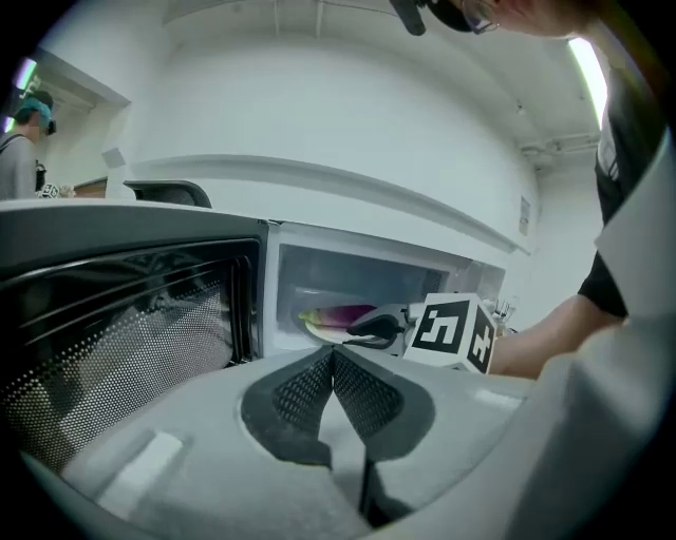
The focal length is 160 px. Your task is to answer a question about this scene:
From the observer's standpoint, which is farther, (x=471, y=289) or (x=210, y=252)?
(x=471, y=289)

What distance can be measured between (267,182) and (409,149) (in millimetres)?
1236

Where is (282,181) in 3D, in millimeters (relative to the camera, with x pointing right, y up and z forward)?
(-446, 714, 1186)

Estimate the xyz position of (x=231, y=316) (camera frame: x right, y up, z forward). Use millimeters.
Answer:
(-124, -58, 165)

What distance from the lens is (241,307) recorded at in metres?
0.18

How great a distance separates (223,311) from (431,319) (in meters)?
0.22

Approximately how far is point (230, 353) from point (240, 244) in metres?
0.14

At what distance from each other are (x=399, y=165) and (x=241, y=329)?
58.59 inches

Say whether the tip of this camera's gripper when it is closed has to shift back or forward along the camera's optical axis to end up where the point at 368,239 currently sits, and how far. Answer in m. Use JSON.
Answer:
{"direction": "forward", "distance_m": 0.108}

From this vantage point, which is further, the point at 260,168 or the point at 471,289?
the point at 260,168

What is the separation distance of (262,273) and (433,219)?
1693mm

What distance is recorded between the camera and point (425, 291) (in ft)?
1.00

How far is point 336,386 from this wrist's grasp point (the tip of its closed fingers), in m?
0.03

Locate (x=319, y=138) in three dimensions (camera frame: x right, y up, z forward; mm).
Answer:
(-131, 993, 1018)

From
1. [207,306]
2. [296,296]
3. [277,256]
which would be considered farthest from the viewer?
[296,296]

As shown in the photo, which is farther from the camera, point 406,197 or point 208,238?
point 406,197

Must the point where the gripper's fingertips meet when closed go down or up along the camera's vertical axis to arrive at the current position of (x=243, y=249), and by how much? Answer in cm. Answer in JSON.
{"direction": "up", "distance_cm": 7.3}

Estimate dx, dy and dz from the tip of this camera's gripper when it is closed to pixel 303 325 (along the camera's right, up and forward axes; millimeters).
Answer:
(-79, -70, 218)

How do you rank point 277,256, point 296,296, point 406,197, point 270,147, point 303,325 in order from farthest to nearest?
point 406,197, point 270,147, point 296,296, point 303,325, point 277,256

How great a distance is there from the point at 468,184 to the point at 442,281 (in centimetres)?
177.6

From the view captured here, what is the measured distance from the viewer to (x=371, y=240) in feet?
0.72

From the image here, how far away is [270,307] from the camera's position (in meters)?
0.24

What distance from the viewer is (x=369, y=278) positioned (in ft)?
1.72

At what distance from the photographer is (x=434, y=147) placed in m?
1.13

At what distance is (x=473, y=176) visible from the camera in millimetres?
1244

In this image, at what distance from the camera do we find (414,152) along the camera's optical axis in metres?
1.12

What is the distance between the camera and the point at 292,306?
0.39 meters
